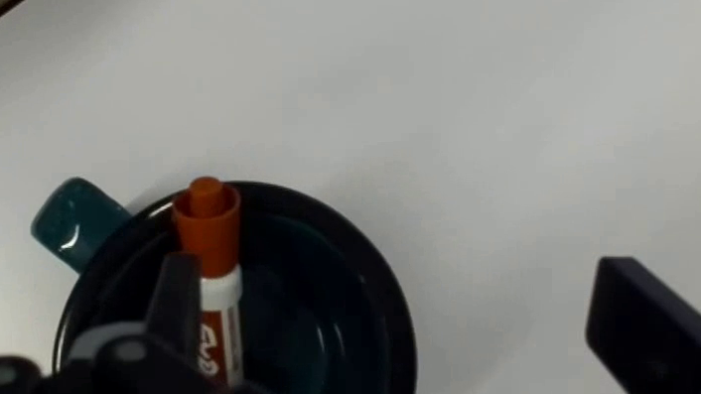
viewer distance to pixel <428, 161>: 0.331 m
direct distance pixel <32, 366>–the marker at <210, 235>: 0.093 m
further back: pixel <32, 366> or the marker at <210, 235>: The marker at <210, 235>
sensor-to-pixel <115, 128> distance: 0.304 m
